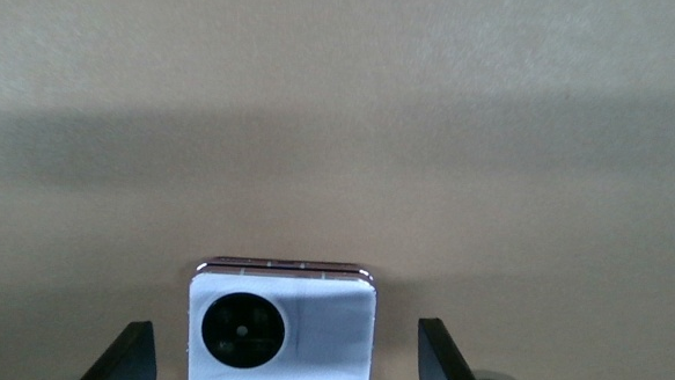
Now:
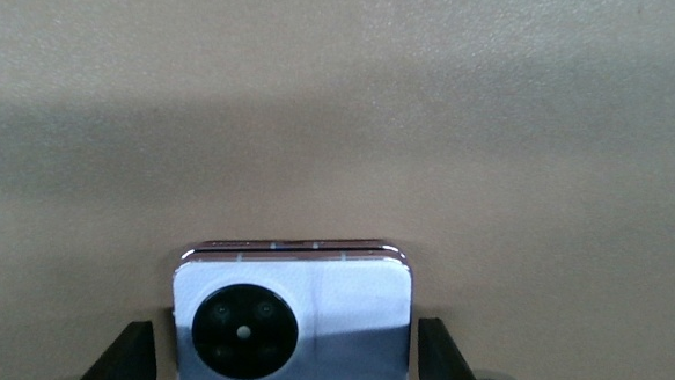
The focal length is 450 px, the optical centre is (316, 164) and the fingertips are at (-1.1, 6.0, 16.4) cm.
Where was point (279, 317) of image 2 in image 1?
[270, 320]
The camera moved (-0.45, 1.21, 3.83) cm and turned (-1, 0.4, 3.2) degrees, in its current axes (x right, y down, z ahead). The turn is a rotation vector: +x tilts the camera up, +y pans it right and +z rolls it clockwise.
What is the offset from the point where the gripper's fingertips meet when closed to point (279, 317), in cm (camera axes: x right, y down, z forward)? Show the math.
In image 1: (270, 320)
Lens distortion: small
With the camera's turn undone = (270, 320) rotated by (1, -0.4, -3.2) degrees = (276, 314)
Parallax in x = 276 − 279 = -3 px, too small to triangulate
Depth by eye ≈ 13.4 cm
Right of the camera = (x − centre x) × depth ÷ focal length = (279 − 316) × 13.4 ÷ 450 = -1.1 cm
Down from the camera = (y − centre y) × depth ÷ focal length = (317 − 164) × 13.4 ÷ 450 = 4.6 cm
Offset = (right, down, depth) − fingertips = (-1.1, 4.6, 13.4) − (-1.1, 6.0, 16.4) = (0.0, -1.4, -3.0) cm
Would the fingertips close on that exact spot? maybe
